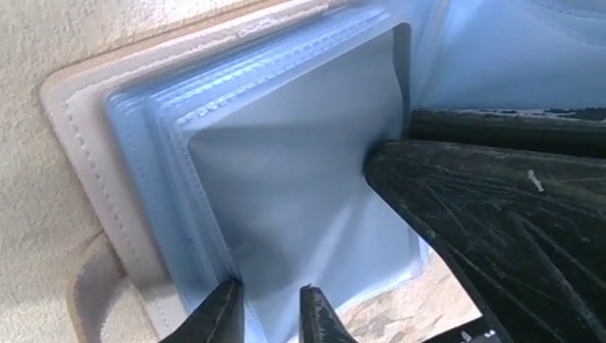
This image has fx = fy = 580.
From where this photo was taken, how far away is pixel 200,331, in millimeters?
That's 105 mm.
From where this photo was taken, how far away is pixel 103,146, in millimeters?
That's 116 mm.
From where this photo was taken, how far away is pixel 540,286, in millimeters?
That's 120 mm.
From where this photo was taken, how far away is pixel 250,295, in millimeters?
That's 150 mm.
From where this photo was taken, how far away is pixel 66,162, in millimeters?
That's 118 mm.
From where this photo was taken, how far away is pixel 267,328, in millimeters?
That's 161 mm.
